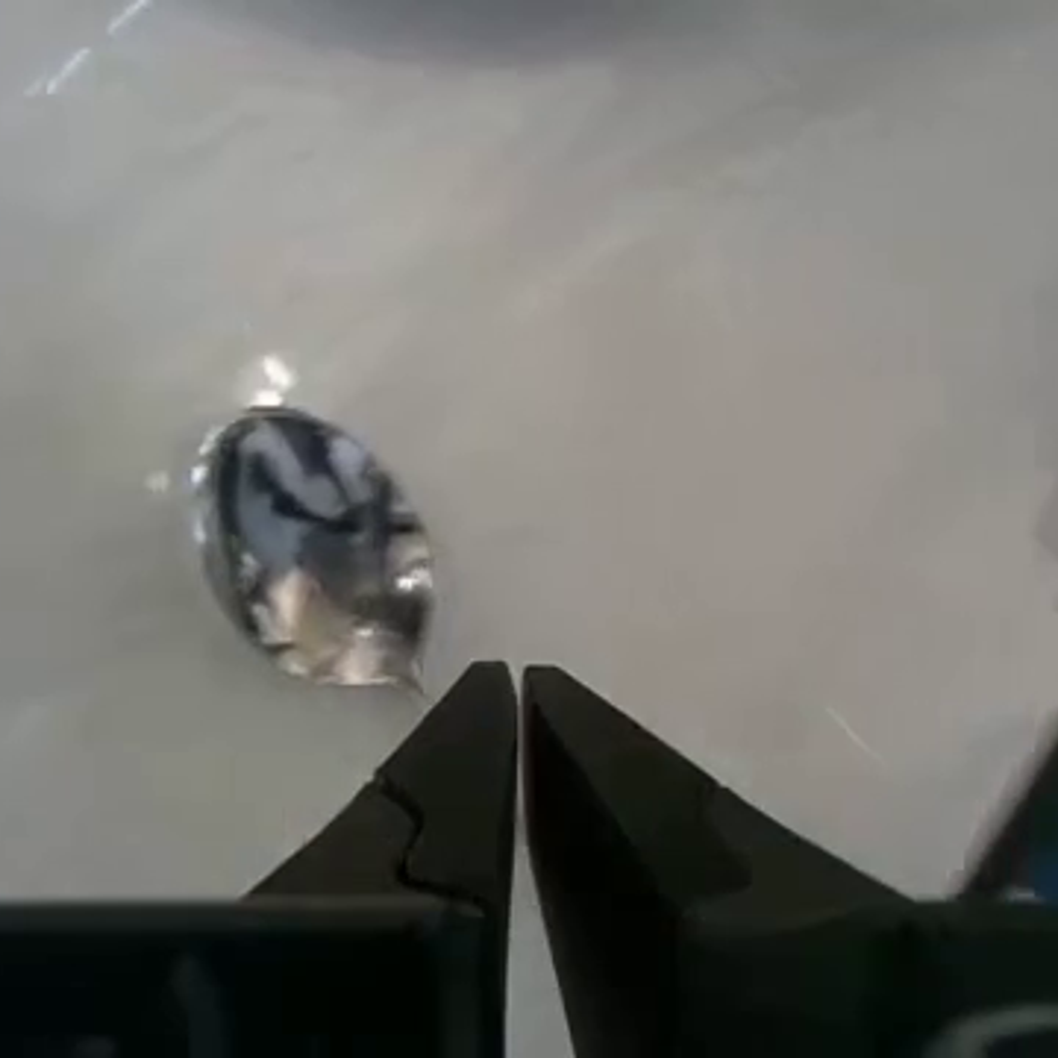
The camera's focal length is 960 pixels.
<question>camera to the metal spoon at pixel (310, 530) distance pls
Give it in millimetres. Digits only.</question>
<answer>179</answer>
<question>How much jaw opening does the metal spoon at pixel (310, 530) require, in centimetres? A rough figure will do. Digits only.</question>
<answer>4</answer>
